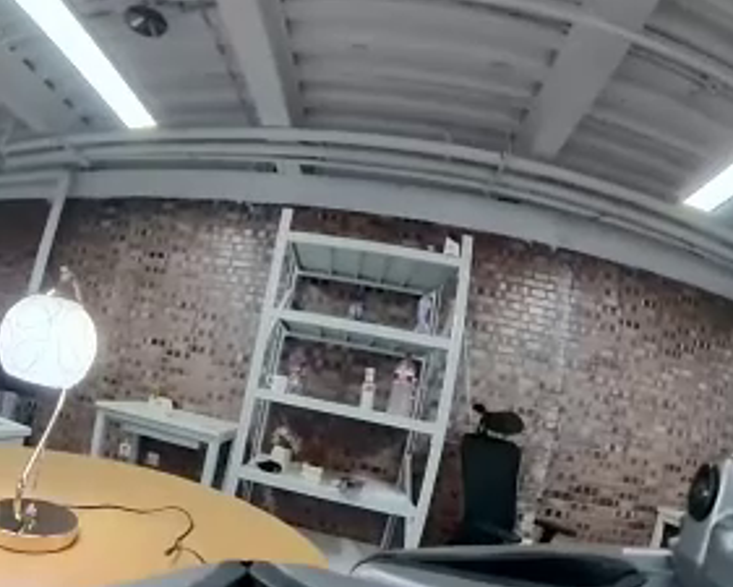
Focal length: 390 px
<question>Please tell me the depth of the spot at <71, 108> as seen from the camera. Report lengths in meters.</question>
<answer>2.61</answer>
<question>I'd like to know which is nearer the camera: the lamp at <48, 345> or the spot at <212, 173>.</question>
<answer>lamp at <48, 345></answer>
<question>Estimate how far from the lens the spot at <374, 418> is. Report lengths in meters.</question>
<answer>1.87</answer>
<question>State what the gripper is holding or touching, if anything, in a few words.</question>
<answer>Nothing that can be seen</answer>
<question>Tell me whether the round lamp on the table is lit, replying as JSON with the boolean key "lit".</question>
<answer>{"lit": true}</answer>
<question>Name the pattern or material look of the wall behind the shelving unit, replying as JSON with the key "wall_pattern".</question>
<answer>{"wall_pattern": "brick"}</answer>
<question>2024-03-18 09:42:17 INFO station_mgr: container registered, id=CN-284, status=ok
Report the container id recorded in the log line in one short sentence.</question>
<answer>The container id is CN-284.</answer>
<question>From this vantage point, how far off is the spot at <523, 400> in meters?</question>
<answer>2.54</answer>
